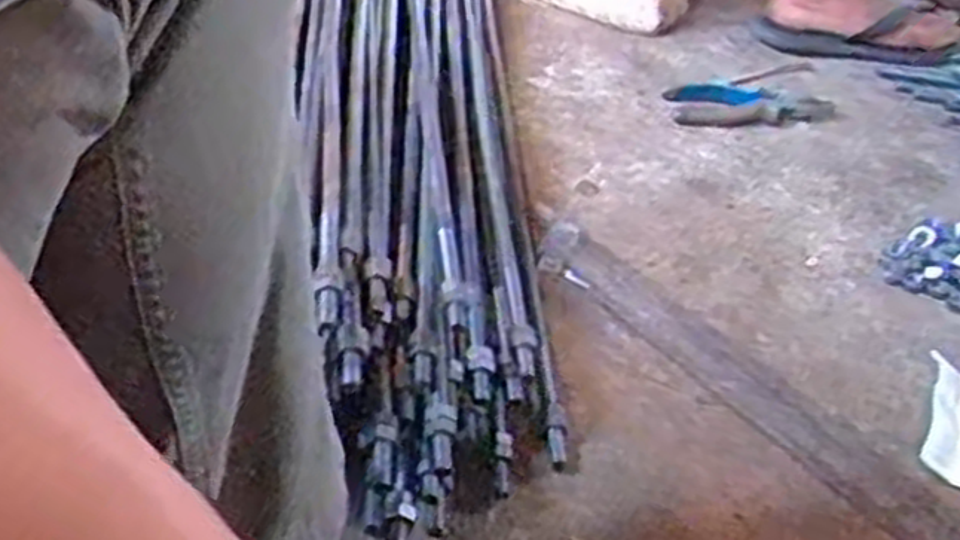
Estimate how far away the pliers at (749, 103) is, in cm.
108.1
